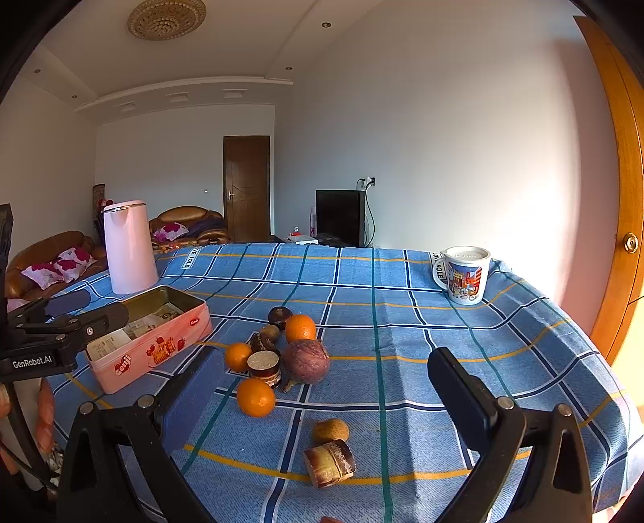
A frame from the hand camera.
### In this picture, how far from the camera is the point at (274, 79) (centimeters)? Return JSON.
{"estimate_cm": 282.5}

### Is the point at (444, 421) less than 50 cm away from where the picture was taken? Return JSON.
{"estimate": true}

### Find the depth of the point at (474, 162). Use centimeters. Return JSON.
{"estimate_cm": 99.8}

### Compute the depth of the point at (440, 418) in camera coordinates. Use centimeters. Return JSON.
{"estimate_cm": 19.2}

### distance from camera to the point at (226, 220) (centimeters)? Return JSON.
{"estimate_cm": 425.6}

